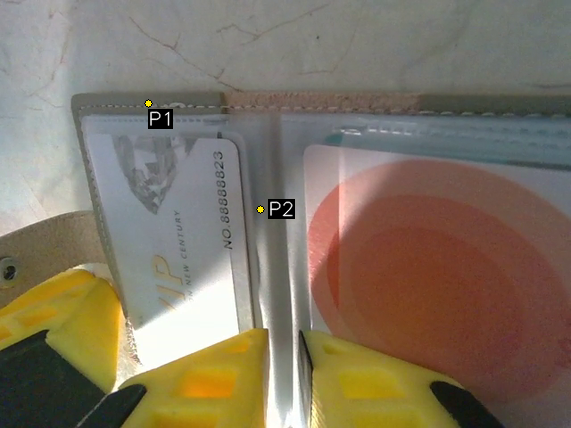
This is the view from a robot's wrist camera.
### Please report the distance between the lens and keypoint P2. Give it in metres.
0.084 metres

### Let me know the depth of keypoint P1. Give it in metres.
0.097 metres

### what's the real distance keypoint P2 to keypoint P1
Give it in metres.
0.046 metres

